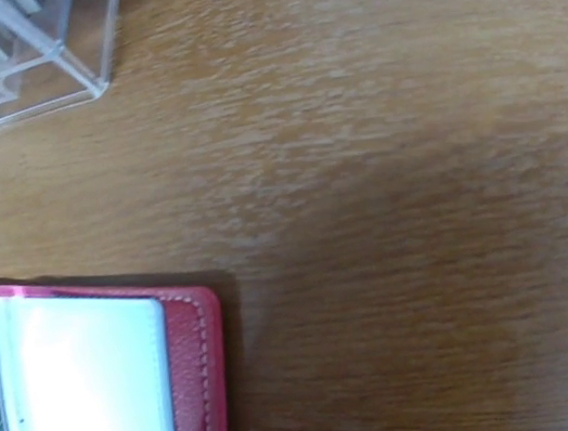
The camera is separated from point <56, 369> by 0.122 meters.
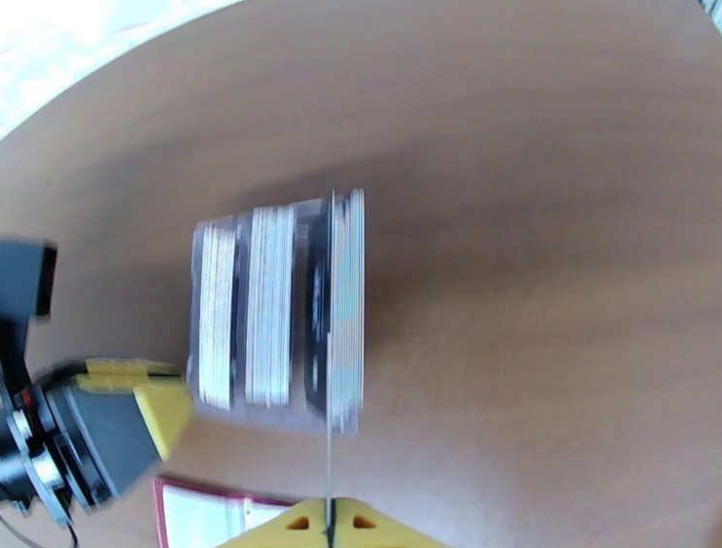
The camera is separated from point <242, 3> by 0.322 meters.
